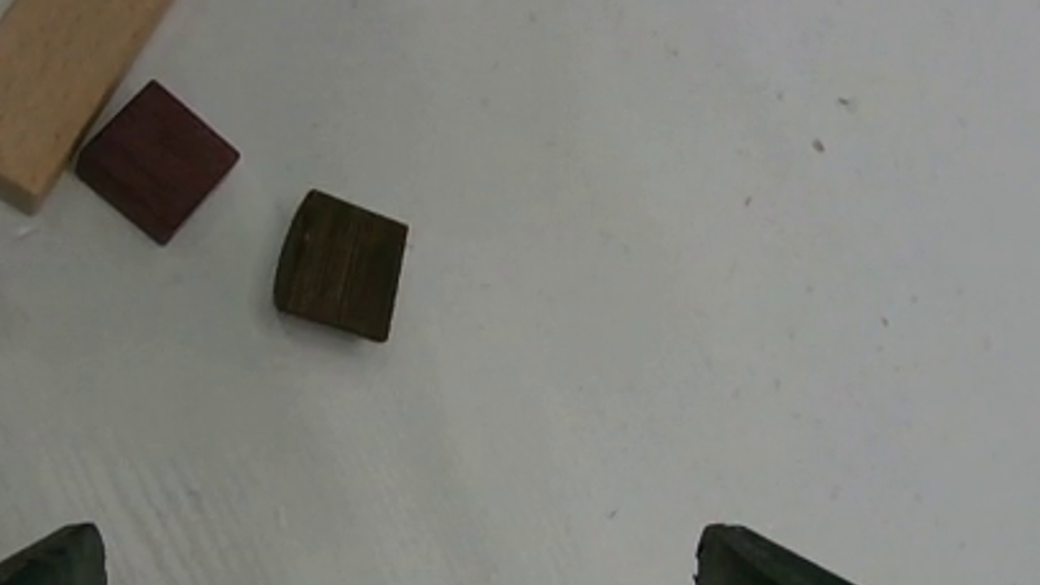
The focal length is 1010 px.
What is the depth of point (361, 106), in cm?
29.3
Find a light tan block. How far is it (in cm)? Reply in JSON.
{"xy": [21, 106], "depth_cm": 23.7}
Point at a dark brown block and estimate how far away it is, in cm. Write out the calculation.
Location: (157, 157)
Endpoints: (116, 206), (195, 115)
Apparent size = sqrt((195 - 116)^2 + (206 - 115)^2) = 121 px
Real size: about 3.1 cm
Distance = focal length * real size / apparent size = 1010 * 3.1 / 121 = 25.9 cm
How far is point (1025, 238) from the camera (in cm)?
39.9
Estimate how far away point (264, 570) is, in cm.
25.5
